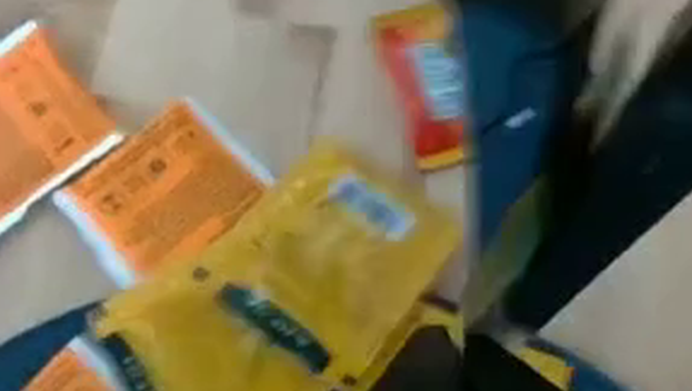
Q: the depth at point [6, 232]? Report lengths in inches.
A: Depth: 11.2 inches.
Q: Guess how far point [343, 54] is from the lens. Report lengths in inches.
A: Somewhere near 12.0 inches.
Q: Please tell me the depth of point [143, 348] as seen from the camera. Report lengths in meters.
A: Estimated at 0.262 meters.
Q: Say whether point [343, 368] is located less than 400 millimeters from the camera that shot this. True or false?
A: True
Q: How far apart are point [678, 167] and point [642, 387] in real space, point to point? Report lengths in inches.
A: Straight line: 7.4 inches.
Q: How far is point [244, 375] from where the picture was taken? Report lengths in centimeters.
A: Roughly 25.5 centimeters.
